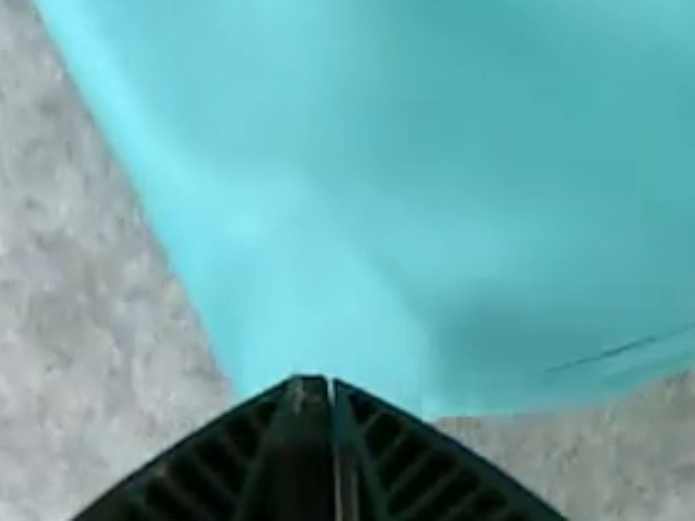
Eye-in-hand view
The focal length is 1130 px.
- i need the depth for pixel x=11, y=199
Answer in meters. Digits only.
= 0.187
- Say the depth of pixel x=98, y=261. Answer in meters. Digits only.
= 0.191
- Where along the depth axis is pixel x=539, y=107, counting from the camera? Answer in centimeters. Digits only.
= 17.0
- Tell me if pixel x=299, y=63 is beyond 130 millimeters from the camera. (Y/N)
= Y
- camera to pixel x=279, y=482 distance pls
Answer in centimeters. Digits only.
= 11.7
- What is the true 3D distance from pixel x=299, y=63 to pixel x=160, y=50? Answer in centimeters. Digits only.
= 2.2
